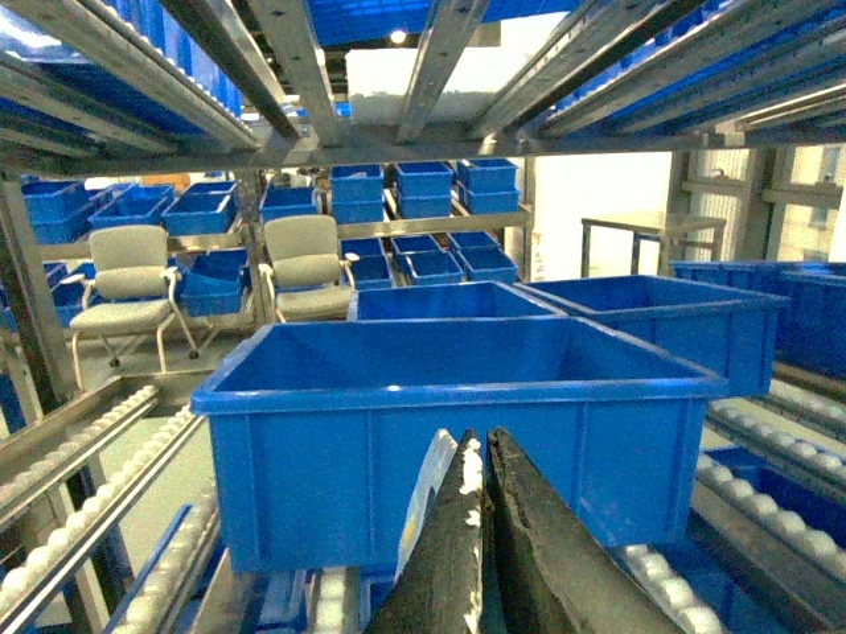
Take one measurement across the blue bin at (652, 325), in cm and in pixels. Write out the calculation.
Real size ≈ 35.6 cm
Opposite edges: (559, 307), (774, 350)
Size in the image = √((774 - 559)² + (350 - 307)²) = 219 px
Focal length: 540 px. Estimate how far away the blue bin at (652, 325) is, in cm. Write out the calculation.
Depth = focal length × real size / size in the image = 540 × 35.6 / 219 = 87.8 cm
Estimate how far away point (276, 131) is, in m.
1.01
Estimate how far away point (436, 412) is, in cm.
45.1
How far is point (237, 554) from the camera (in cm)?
46.7
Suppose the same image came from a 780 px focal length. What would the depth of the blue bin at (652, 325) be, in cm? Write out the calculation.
Depth = focal length × real size / size in the image = 780 × 35.6 / 219 = 126.8 cm
